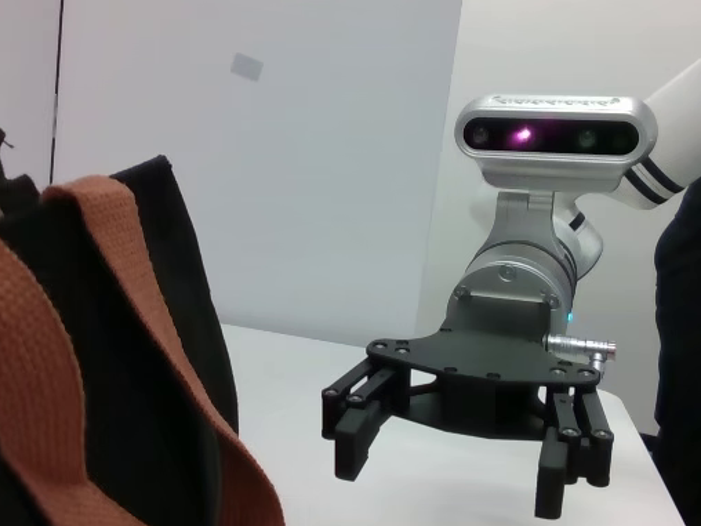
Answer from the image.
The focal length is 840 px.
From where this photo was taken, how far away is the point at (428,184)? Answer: 370 millimeters
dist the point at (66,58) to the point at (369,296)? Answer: 181 millimeters
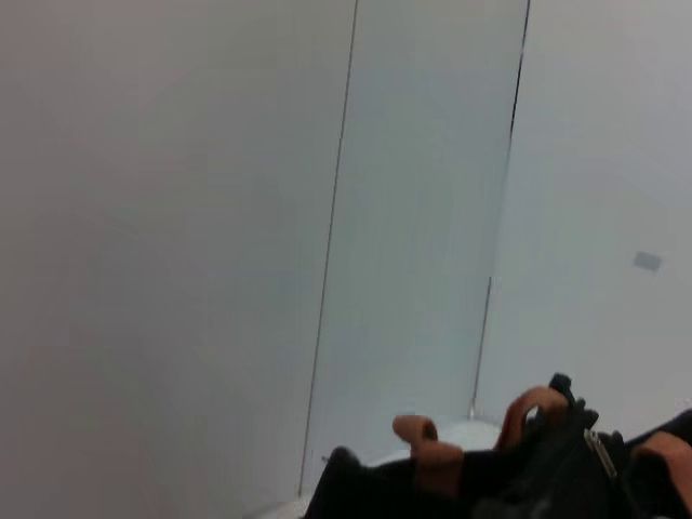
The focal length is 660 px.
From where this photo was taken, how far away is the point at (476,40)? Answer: 767 millimeters
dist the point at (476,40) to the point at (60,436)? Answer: 607 millimeters
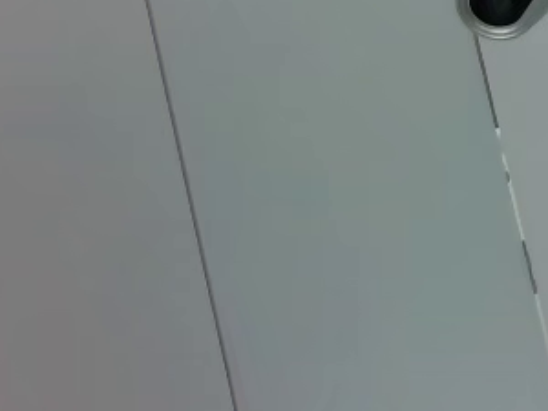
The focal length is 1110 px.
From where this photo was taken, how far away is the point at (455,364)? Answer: 780 millimeters
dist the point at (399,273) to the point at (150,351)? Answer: 243 millimeters
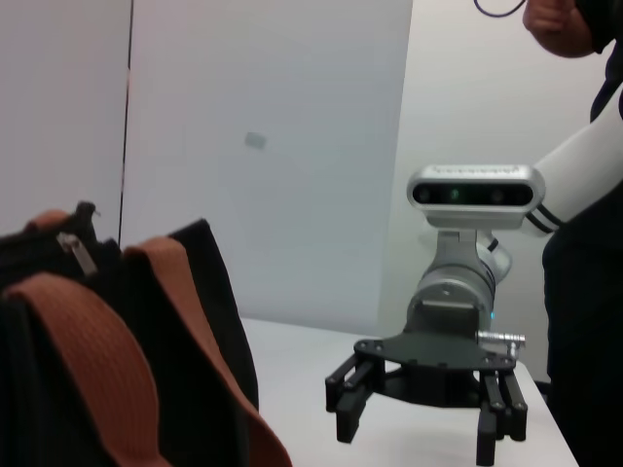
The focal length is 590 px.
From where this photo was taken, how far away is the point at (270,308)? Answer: 394 millimeters
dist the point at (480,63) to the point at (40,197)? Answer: 502 millimeters
